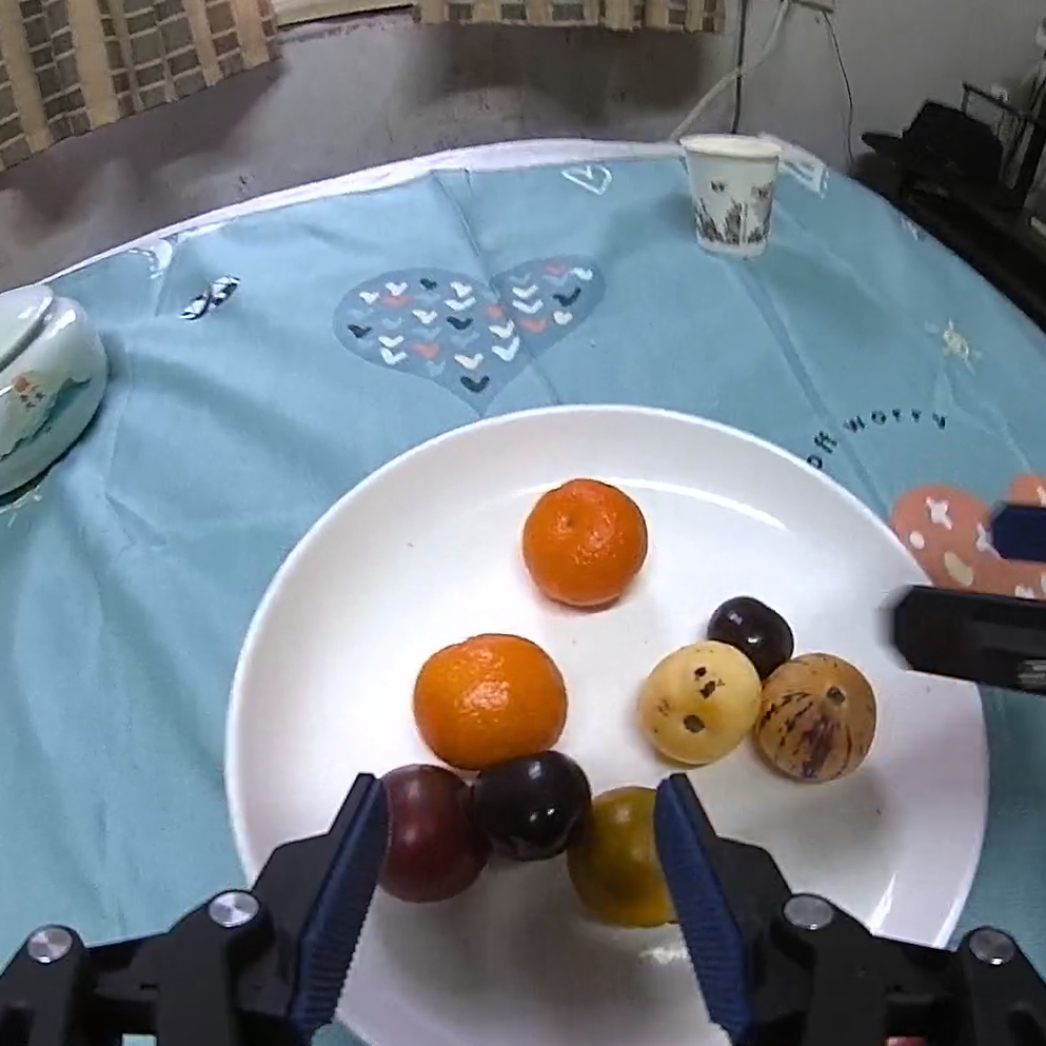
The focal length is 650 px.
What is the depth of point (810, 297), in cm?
36.0
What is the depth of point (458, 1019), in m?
0.160
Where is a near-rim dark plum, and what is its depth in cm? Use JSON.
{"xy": [531, 805], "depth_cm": 15.9}
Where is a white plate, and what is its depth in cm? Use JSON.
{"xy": [919, 901], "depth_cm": 16.3}
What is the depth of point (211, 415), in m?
0.303
